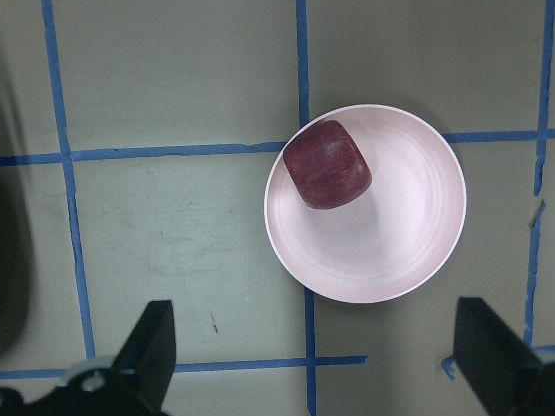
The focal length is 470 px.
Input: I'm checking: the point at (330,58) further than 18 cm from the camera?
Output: yes
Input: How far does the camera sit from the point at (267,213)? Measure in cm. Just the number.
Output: 45.2
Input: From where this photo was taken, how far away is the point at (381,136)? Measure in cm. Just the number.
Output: 45.5
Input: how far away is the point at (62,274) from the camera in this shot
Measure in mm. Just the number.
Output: 490
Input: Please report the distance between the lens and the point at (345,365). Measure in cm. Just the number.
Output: 51.8
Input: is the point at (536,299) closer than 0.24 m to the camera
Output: no
